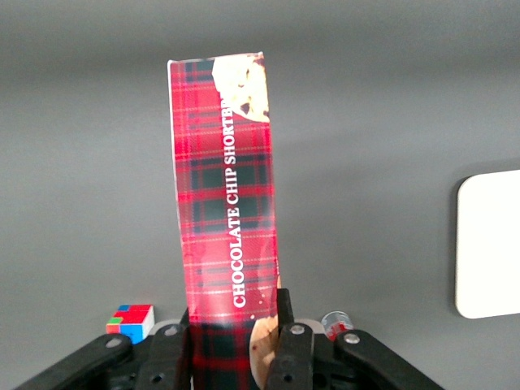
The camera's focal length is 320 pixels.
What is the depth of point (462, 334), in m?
0.582
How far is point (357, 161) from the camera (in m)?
0.507
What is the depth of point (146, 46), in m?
0.460
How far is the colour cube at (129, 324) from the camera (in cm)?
50.1
